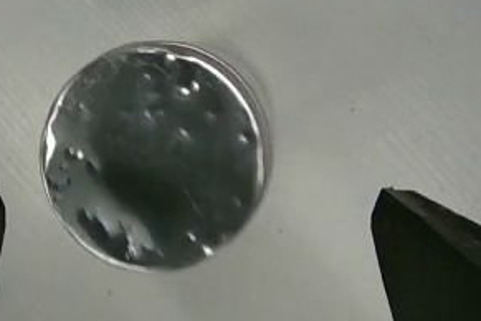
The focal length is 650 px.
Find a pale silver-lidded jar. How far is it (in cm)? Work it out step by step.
Pixel: (152, 153)
Edges: (40, 156), (270, 156)
Size in the image = 270 - 40 = 230 px
Real size ≈ 5.7 cm
Distance from the camera = focal length * real size / size in the image = 650 * 5.7 / 230 = 16.1 cm
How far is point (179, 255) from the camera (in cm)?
16.0
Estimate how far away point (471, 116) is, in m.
0.29
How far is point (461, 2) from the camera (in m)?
0.29
